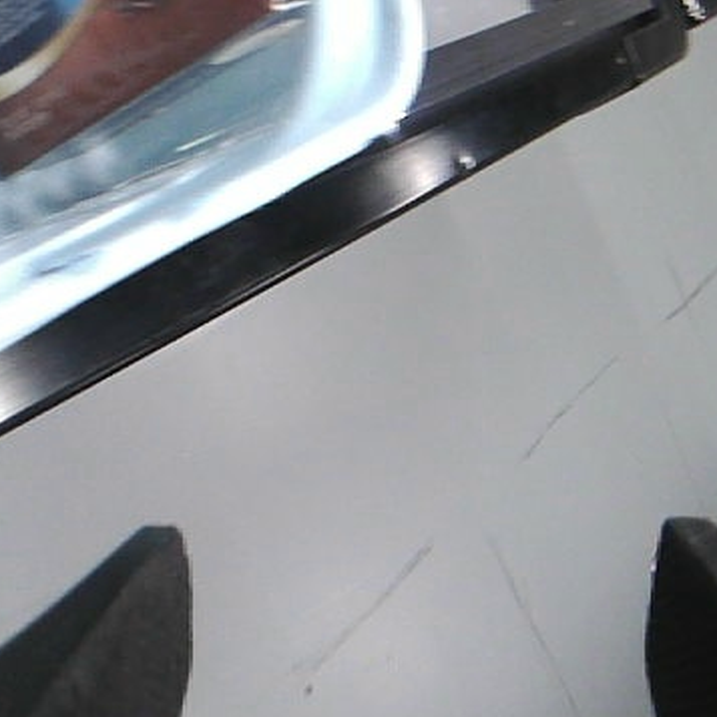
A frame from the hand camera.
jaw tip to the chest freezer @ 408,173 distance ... 16.9 inches
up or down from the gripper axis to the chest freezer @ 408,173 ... down
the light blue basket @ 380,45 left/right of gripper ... left
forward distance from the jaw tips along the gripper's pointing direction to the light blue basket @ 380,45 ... 8.3 inches
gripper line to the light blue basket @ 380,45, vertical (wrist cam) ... up 1.8 inches
